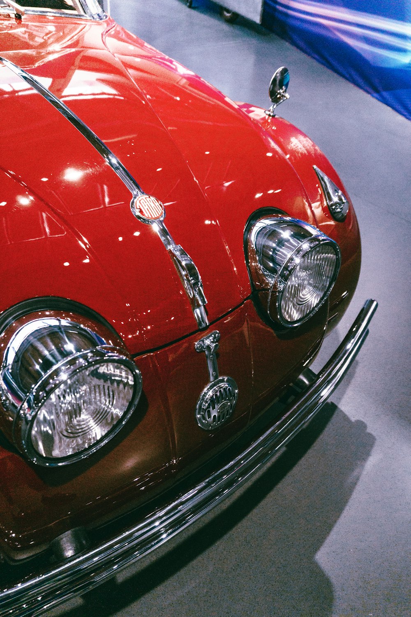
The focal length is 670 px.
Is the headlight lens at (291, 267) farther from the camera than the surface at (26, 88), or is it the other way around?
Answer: surface at (26, 88)
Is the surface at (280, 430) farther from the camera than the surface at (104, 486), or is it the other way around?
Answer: surface at (280, 430)
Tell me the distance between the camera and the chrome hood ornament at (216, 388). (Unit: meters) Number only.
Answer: 1.30
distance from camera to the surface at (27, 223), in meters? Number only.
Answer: 1.28
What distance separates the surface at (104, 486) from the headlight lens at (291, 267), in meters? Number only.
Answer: 0.55
